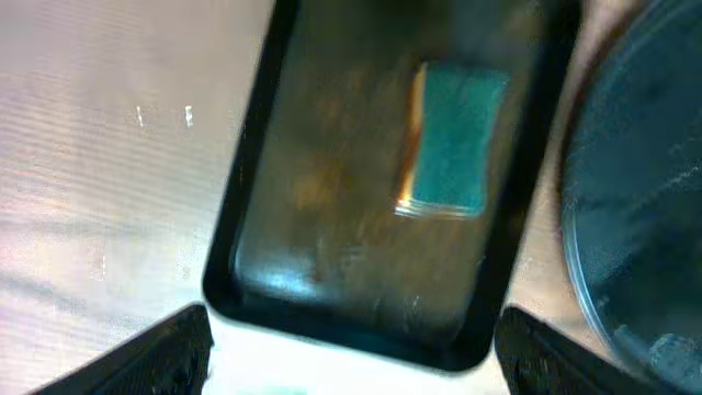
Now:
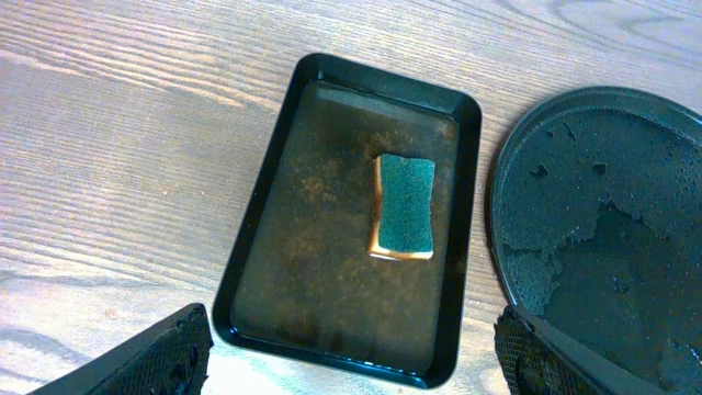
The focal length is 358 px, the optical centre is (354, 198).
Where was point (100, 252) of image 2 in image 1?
[73, 196]
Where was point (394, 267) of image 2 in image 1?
[427, 221]
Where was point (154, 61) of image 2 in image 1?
out of view
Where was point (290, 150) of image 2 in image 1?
[295, 57]
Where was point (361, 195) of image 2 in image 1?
[394, 122]
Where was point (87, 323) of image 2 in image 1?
[77, 274]
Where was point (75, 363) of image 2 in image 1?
[74, 314]
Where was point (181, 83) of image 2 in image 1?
out of view
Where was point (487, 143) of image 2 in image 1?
[585, 43]
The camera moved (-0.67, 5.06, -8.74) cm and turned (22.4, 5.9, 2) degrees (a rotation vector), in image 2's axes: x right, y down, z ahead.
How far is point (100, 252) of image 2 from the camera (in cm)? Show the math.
In image 1: (73, 196)
Lens distortion: small
With the camera's turn undone = (73, 196) rotated by (-22.4, -5.9, -2) degrees = (-20, 364)
Disparity in x = -20 − 100 = -120 px
Pixels from centre = -20 − 354 = -374 px
Depth = (focal length × move right − pixels from centre × move ahead) ÷ disparity = (358 × (-0.67) − (-374) × (-8.74)) ÷ (-120) = (-239.86 − 3268.76) ÷ (-120) = -3508.62 ÷ (-120) = 29.2 cm
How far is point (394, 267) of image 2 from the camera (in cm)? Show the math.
In image 1: (427, 221)
Lens distortion: small
With the camera's turn undone = (427, 221) rotated by (-22.4, -5.9, -2) degrees = (398, 369)
Disparity in y = 369 − 267 = 102 px
Pixels from centre = 369 − 198 = 171 px
Depth = (focal length × move down − pixels from centre × move ahead) ÷ disparity = (358 × 5.06 − 171 × (-8.74)) ÷ 102 = (1811.48 − (-1494.54)) ÷ 102 = 3306.02 ÷ 102 = 32.4 cm
